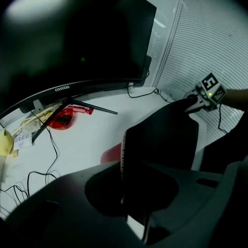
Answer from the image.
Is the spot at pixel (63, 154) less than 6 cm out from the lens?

no

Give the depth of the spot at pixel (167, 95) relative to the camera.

Estimated at 59.2 cm.

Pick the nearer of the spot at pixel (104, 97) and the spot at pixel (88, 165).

Should be the spot at pixel (88, 165).

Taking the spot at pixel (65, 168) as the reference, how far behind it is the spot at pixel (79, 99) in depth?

My estimate is 18.9 cm.

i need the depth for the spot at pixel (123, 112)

Roughly 30.1 cm from the viewpoint.

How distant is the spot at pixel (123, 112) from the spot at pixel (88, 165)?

It's about 22.5 cm.

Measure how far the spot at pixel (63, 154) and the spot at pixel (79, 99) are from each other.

Roughly 26.7 cm.

